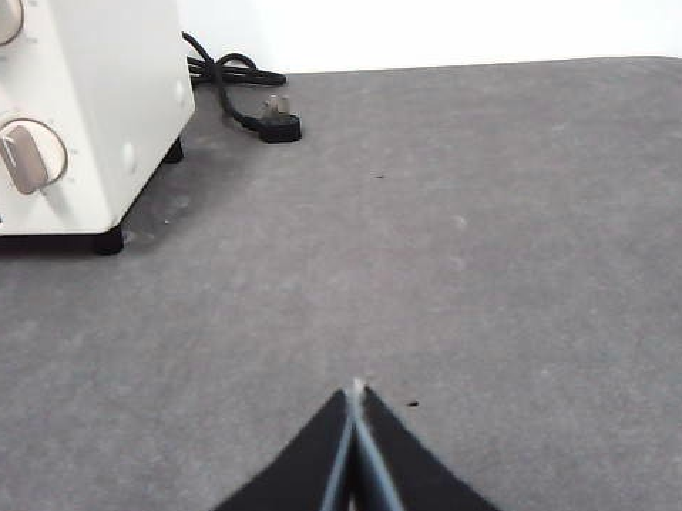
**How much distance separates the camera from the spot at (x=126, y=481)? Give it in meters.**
About 0.261 m.

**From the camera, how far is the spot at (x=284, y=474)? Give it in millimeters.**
About 91 mm.

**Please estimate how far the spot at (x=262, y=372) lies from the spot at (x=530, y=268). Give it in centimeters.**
About 17.3 cm.

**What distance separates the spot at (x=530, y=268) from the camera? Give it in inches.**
About 15.0 in.

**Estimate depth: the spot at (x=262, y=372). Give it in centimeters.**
About 31.4 cm.

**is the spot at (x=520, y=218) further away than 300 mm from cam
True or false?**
True.

